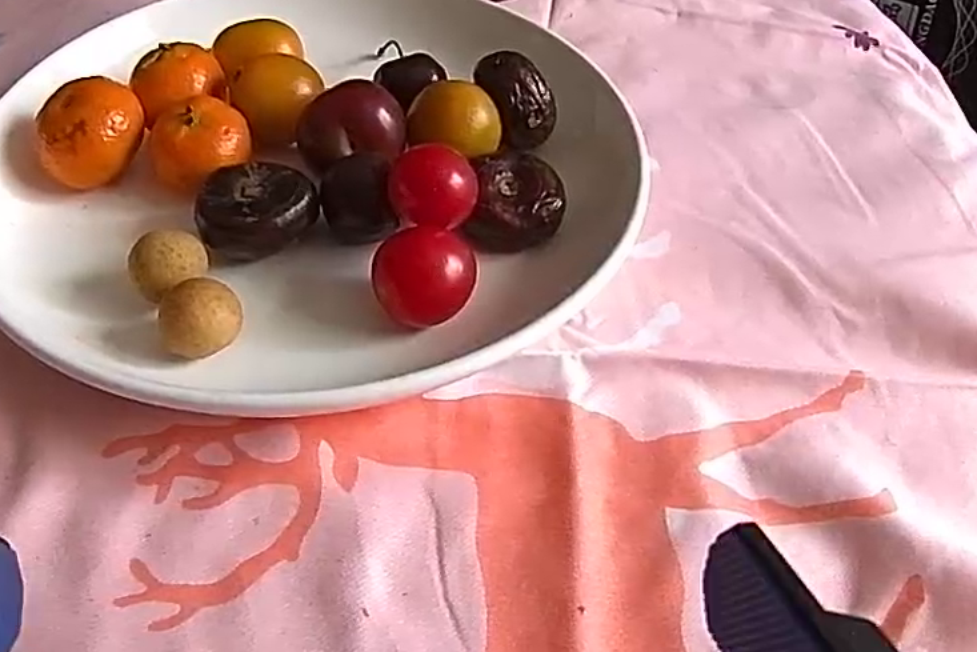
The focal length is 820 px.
Q: Moving the white plate at pixel (43, 258) the least distance sideways to touch a side border, which border, left or right, would it touch?
1. right
2. left
A: 2. left
Q: Is it accurate to tell a viewer of this photo that the red tomato at pixel (420, 270) sits on the right side of the small tan fruit at pixel (197, 318)?
1. no
2. yes
A: 2. yes
Q: Pushing the small tan fruit at pixel (197, 318) over toward the red tomato at pixel (420, 270): right or left, camera view?
1. right
2. left
A: 1. right
